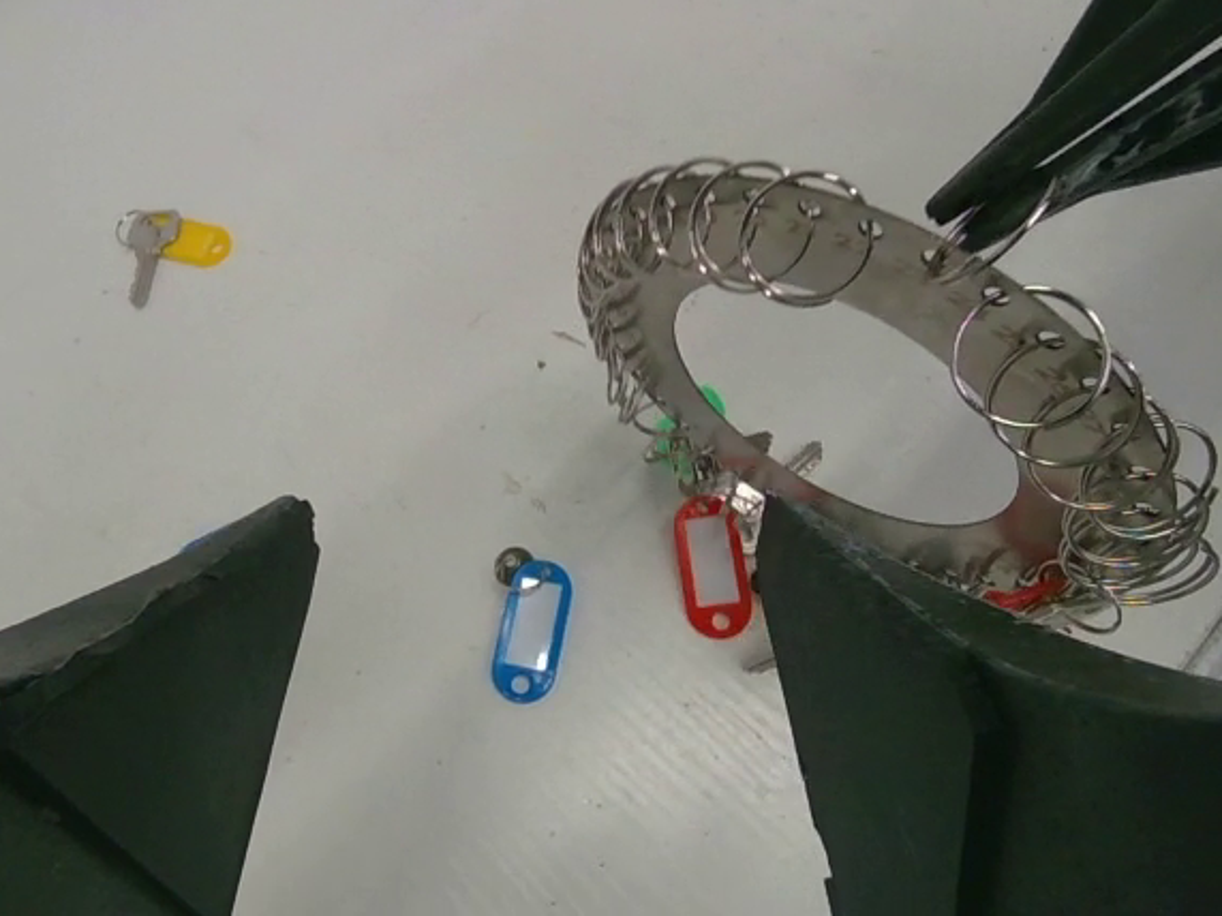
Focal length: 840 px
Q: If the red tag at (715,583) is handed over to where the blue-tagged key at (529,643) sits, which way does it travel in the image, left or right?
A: left
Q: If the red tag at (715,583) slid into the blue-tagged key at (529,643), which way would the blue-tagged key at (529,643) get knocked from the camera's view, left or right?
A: left
